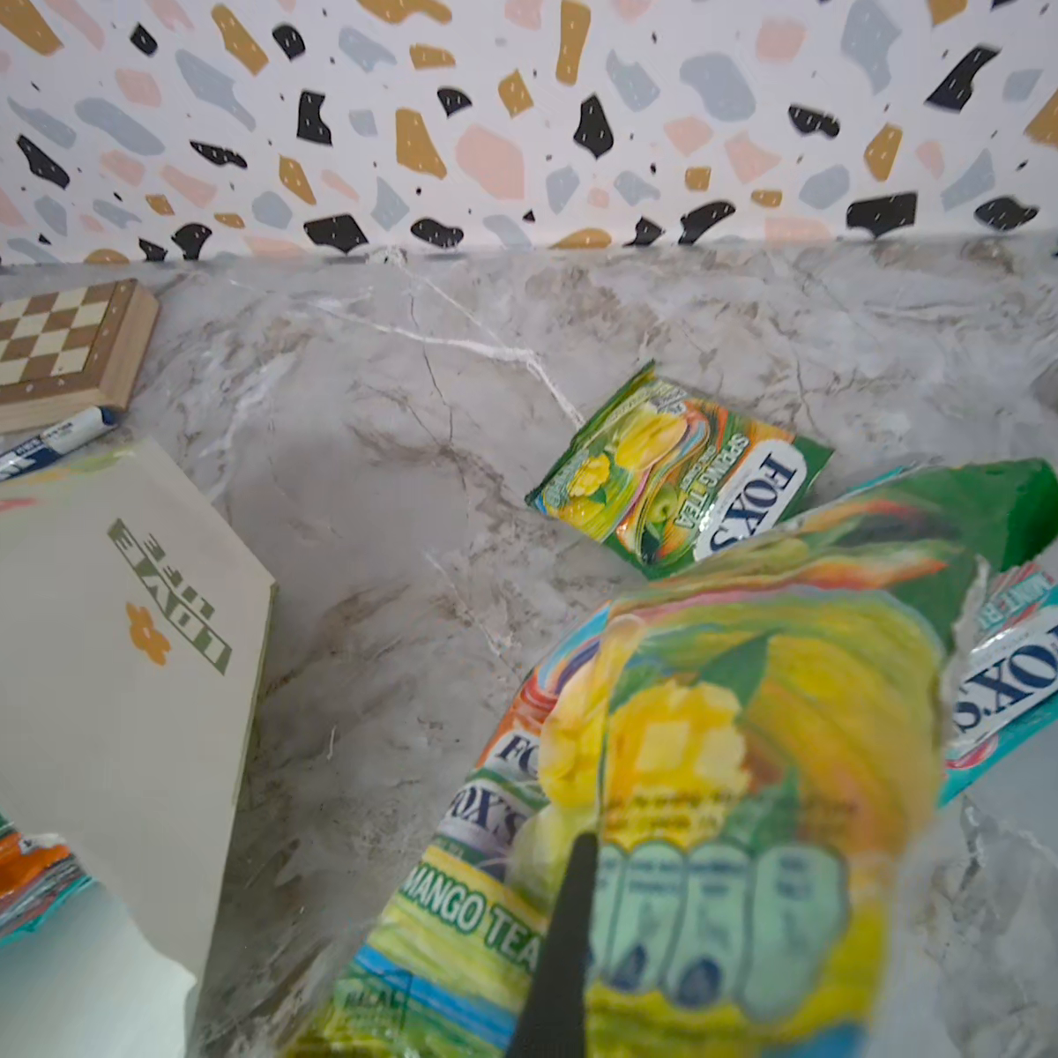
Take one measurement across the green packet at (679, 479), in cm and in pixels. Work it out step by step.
True span ≈ 11.4 cm
Edge pixels: (629, 561), (724, 406)
Span in the image = √((724 − 629)² + (561 − 406)²) = 182 px
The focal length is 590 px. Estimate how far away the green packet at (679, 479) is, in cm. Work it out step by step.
Depth = focal length × true span ÷ span in the image = 590 × 11.4 ÷ 182 = 37.0 cm
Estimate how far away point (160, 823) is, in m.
0.18
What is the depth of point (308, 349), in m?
0.49
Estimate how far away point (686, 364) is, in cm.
45.1
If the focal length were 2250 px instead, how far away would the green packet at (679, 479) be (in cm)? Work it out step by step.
Depth = focal length × true span ÷ span in the image = 2250 × 11.4 ÷ 182 = 140.9 cm
